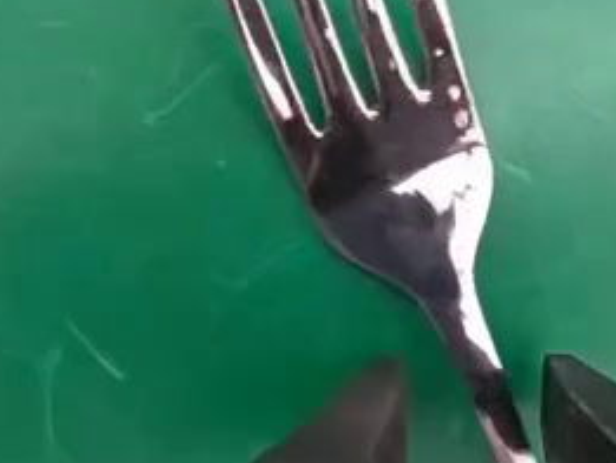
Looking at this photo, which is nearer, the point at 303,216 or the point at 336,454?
the point at 336,454

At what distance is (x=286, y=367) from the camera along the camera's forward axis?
0.428 feet

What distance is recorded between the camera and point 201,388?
12.9cm

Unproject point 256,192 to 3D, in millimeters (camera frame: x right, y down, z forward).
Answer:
(-8, -6, 127)

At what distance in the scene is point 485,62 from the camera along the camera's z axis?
117 mm

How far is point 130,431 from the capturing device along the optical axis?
12.8 cm

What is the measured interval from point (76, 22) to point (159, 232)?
0.03 meters

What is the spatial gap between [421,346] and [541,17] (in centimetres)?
5.8

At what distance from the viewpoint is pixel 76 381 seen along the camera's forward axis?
127mm

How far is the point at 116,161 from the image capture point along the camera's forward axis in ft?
0.41

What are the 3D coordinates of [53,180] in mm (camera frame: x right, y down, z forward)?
(-38, -8, 123)

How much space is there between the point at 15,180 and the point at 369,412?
0.226 ft

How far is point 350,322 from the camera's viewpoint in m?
0.13

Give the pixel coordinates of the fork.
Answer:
(400, 175)

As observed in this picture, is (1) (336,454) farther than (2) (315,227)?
No

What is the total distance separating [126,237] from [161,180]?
11mm

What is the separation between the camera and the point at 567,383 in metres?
0.09
